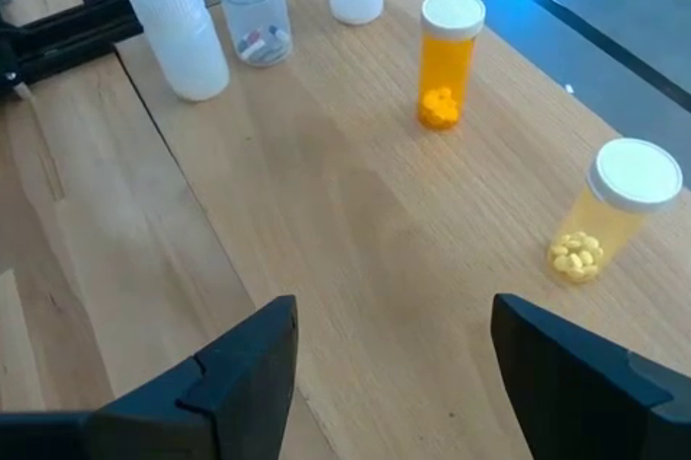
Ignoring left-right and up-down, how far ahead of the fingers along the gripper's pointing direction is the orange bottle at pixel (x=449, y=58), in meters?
0.122 m

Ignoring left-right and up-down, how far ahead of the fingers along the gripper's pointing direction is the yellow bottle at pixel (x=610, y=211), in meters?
0.049 m

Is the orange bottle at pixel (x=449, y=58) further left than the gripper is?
no

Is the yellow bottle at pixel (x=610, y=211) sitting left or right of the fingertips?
right

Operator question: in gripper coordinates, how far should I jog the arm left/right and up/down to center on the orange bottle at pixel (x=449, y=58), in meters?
0.029 m to the right / 0.055 m up

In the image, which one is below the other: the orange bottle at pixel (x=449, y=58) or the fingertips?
the fingertips

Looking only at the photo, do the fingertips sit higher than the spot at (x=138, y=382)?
yes

